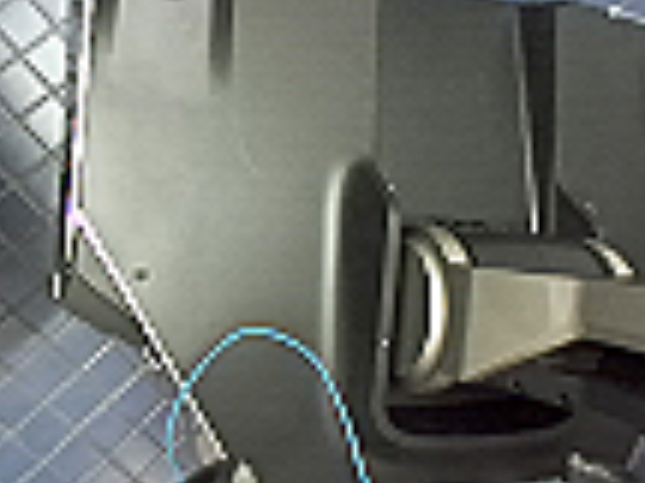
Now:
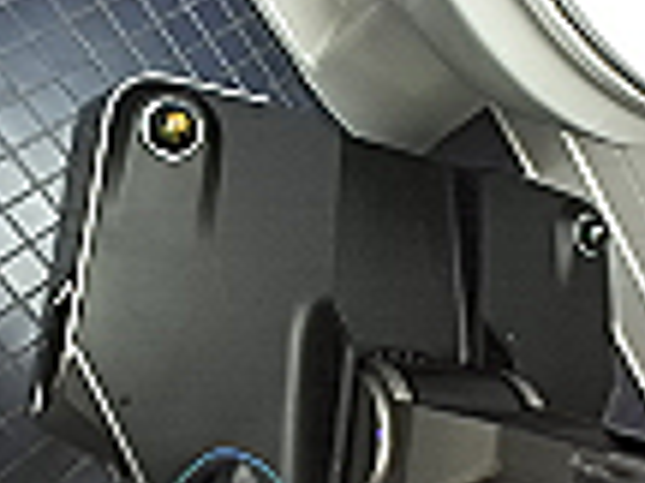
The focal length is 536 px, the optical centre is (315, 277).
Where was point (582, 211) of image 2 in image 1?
out of view
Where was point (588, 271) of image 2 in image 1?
out of view
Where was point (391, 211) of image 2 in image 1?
[444, 62]
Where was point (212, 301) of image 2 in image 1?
[232, 163]
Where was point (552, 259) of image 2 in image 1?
out of view
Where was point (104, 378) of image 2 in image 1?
[115, 251]
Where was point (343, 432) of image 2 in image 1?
[389, 306]
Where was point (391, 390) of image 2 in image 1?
[444, 254]
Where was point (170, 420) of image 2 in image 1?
[192, 296]
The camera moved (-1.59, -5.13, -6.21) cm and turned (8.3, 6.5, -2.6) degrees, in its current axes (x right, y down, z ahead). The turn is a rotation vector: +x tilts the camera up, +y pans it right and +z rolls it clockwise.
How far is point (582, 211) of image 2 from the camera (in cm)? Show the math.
In image 1: out of view, so can't triangulate
Estimated depth ≈ 68.7 cm
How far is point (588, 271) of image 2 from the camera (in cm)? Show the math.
In image 1: out of view, so can't triangulate
Estimated depth ≈ 67.9 cm
